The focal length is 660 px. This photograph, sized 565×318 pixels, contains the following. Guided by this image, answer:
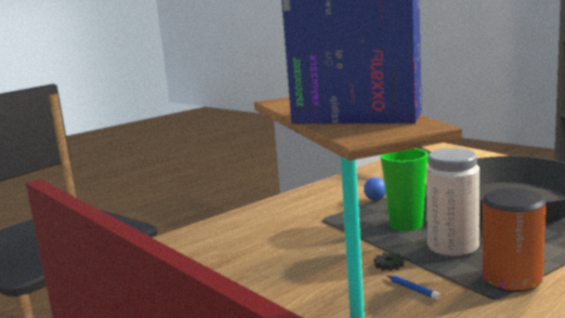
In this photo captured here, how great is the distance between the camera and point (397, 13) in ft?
1.389

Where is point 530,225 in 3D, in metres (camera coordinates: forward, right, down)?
(0.737, 0.288, 0.078)

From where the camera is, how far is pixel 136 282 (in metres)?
0.707

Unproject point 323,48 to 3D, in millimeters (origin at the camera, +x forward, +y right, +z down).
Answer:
(446, 28, -75)

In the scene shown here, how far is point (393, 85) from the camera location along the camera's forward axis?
43.8 cm

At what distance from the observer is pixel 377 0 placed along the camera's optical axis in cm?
42.5

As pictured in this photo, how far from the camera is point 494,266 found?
2.521 ft

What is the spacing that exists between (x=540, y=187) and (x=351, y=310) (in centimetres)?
67.6

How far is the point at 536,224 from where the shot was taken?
74.0cm

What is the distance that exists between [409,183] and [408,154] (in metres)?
0.067

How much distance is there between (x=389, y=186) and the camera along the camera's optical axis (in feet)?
3.144

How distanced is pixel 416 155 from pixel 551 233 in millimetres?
228

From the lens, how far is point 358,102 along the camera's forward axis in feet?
1.474
